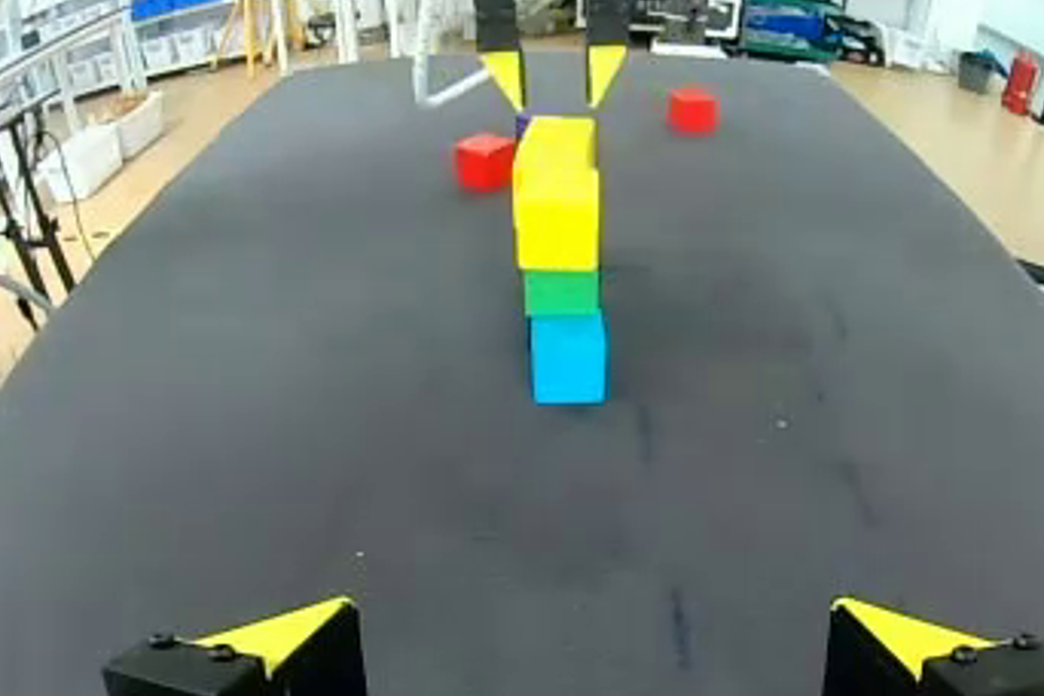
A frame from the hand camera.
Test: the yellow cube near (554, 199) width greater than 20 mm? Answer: yes
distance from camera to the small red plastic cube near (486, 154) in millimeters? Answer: 406 mm
